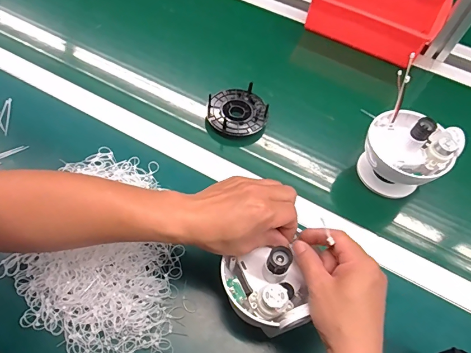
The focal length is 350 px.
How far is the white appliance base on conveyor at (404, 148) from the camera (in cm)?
51.1
